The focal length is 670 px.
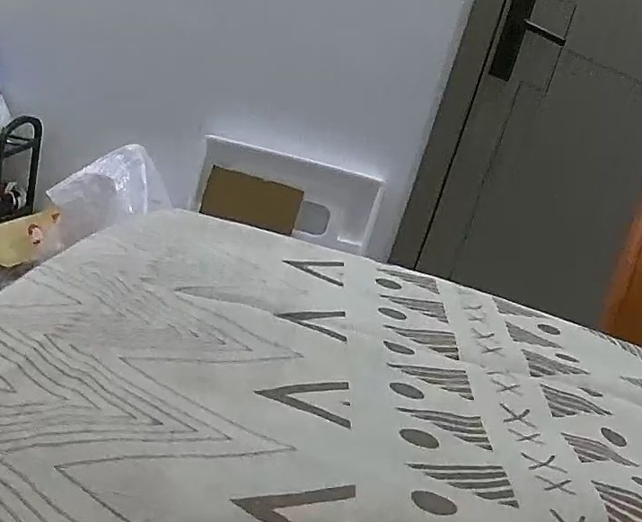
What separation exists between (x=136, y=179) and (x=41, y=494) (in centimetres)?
144.1

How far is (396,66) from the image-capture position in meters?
1.620

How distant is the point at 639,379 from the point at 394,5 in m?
1.344

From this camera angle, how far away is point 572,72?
5.166 feet

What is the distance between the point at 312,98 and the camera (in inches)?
65.54

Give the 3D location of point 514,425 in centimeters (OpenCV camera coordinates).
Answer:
(10.1, 8.3, 33.0)

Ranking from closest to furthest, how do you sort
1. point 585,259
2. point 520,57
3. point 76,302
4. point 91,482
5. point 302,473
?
point 91,482 < point 302,473 < point 76,302 < point 520,57 < point 585,259

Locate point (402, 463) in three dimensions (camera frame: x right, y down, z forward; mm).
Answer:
(34, 83, 268)

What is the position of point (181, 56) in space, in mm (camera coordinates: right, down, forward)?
(-353, -540, 1654)

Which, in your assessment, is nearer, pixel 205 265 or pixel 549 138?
pixel 205 265

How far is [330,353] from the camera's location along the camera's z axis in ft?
1.149

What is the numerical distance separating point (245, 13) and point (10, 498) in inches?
62.40

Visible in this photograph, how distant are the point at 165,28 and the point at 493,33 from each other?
32.14 inches

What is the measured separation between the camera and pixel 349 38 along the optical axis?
5.278 feet

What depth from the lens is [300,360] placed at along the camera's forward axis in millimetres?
335

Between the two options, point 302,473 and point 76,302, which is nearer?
point 302,473

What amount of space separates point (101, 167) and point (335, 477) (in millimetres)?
1445

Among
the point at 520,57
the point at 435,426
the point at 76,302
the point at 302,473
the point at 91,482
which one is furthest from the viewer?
the point at 520,57

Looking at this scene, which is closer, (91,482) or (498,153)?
(91,482)

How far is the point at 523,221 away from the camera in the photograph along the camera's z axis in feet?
5.594

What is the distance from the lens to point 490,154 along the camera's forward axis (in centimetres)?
166.4

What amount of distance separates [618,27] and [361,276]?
1.423m

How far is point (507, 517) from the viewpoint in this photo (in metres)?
0.246
